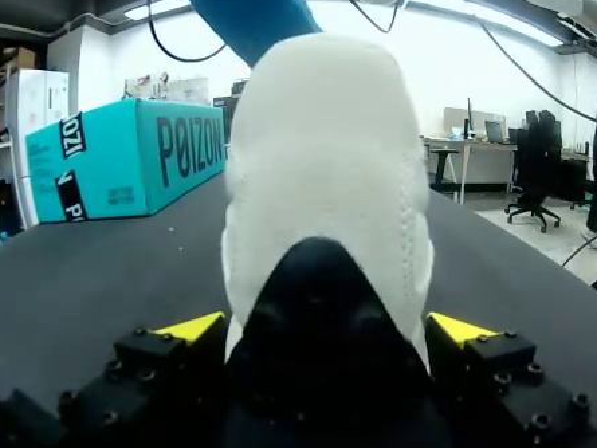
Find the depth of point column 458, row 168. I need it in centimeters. 283.4 cm
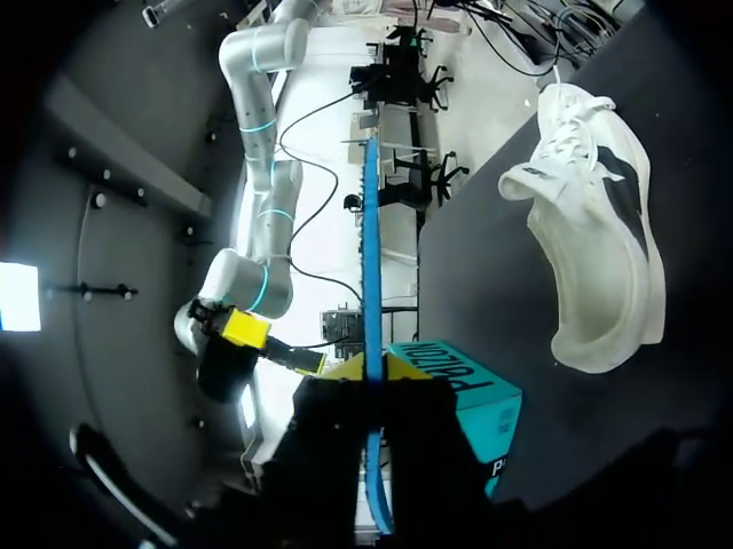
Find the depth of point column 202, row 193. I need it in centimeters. 251.7 cm
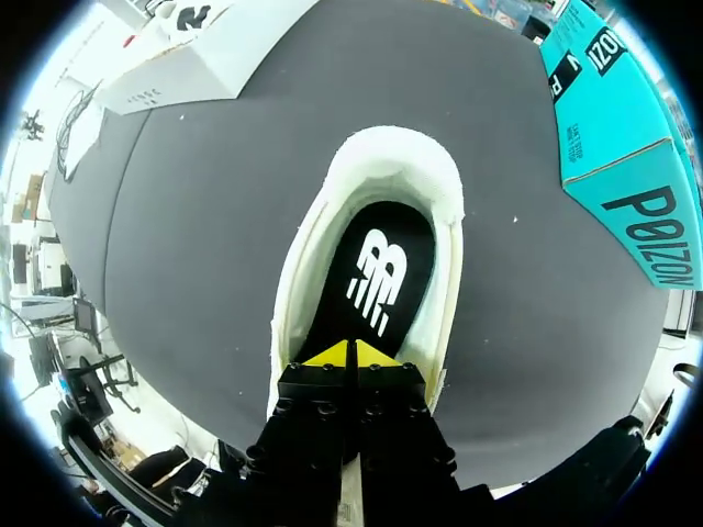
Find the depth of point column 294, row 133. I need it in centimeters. 18.4 cm
